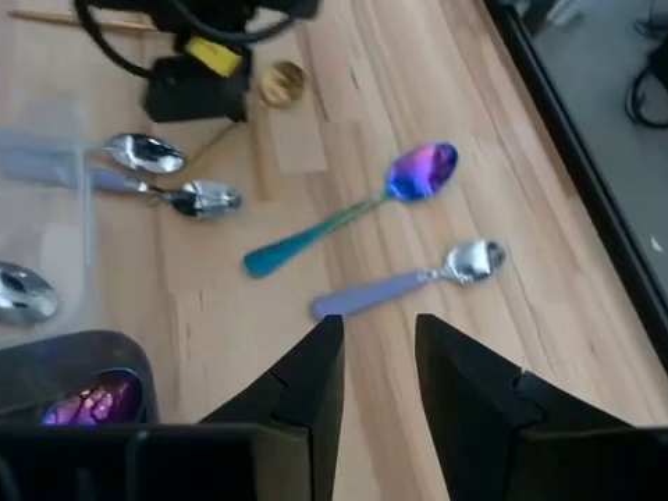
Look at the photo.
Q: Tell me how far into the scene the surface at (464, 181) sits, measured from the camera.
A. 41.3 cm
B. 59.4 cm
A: A
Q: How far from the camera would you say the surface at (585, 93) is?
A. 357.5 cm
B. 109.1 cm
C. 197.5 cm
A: C
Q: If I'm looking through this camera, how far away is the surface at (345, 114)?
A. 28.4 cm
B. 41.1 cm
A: B
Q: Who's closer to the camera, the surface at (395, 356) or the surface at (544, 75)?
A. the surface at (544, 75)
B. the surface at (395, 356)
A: B
